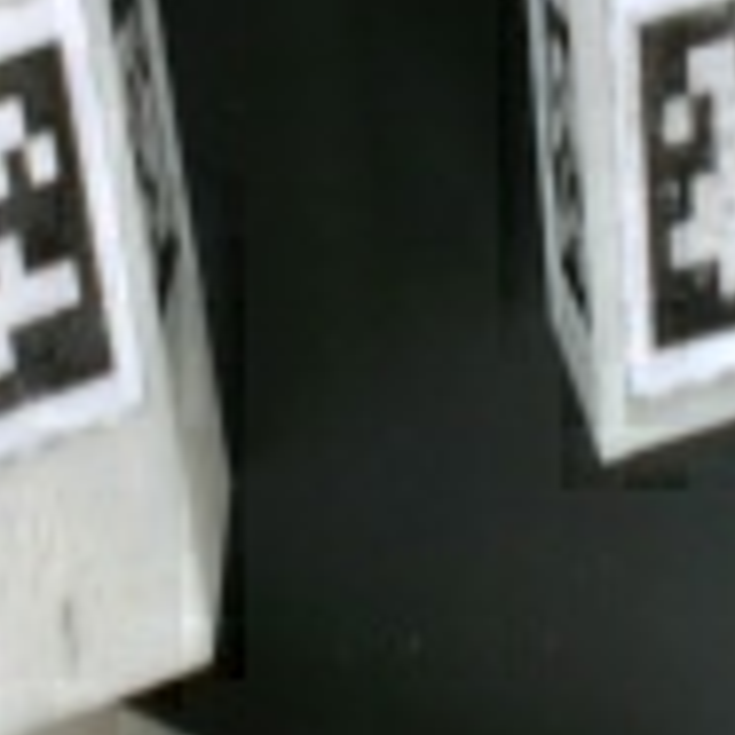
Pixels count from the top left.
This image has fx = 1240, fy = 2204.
how far away is the point at (707, 98) from the camera in this shot
Use cm. Format: JSON
=> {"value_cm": 12.3}
From the camera's point of view, how much farther is the point at (383, 201) than the point at (75, 604), in cm? Format: JSON
=> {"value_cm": 2.5}
what depth is the point at (296, 288) at
Use cm. Format: JSON
=> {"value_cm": 15.6}
How far apart, point to point, are the point at (256, 98) and the point at (707, 98), in cm? Format: JSON
=> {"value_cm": 5.5}
